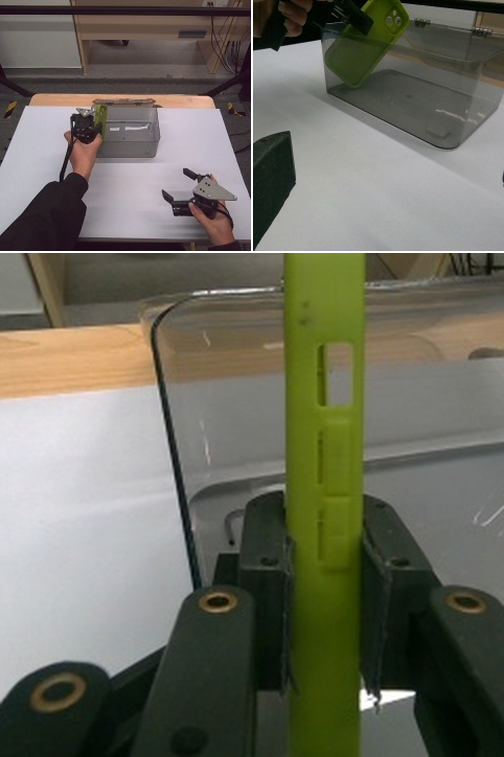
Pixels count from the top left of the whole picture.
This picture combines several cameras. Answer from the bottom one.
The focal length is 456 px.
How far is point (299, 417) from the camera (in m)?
0.088
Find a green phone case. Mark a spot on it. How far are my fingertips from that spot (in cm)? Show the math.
Where the fingertips would meet: at (311, 530), depth ≈ 11.2 cm
Green phone case: at (324, 505), depth ≈ 9.1 cm
Ahead = object depth - fingertip depth = 9.1 - 11.2 = -2.1 cm
Right of the fingertips ≈ 0.0 cm
Down from the fingertips ≈ -0.6 cm
Straight-line distance = √(ahead² + right² + down²) = √((-2.1)² + 0.0² + (-0.6)²) = 2.2 cm
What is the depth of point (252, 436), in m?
0.249
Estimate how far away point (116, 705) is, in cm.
6.2
